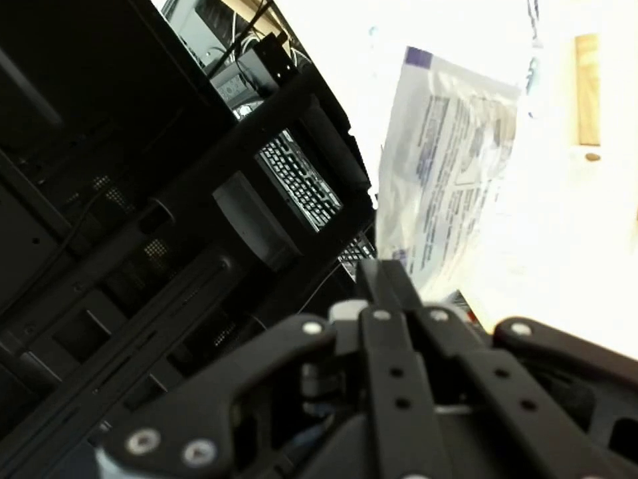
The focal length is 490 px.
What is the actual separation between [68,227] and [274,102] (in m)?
0.428

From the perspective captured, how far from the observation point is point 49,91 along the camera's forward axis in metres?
0.752

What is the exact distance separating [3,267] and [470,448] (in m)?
0.778

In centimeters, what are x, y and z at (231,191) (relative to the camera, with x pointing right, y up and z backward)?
(-16.3, 9.0, -89.7)

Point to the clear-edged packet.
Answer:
[447, 165]

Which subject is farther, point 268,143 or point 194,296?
point 268,143

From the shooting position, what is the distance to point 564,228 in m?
0.344

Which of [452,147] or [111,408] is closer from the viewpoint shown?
[452,147]

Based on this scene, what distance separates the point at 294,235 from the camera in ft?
3.054

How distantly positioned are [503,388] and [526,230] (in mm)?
325

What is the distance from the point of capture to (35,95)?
74.1 cm

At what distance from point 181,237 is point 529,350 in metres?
0.776

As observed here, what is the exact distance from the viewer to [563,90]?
29.1 cm

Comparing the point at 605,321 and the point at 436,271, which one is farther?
the point at 605,321

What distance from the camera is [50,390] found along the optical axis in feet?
2.310

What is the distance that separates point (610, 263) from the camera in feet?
1.110

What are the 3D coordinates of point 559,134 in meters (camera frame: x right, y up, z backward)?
(0.145, 0.064, -0.302)

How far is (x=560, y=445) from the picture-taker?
0.078m
